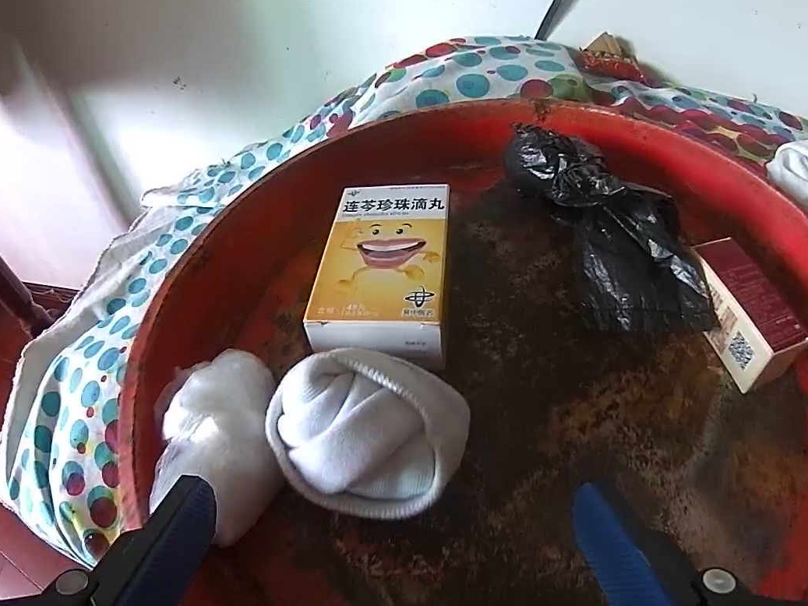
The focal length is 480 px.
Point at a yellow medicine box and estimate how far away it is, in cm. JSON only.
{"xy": [385, 269], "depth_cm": 18.4}
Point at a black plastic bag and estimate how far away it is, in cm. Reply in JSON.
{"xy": [619, 242], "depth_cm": 18.7}
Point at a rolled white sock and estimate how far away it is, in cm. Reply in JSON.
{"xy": [369, 433], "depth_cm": 12.7}
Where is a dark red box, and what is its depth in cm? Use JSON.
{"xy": [755, 320], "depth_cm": 14.9}
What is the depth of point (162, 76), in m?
0.512
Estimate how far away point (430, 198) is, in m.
0.207
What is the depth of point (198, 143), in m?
0.596
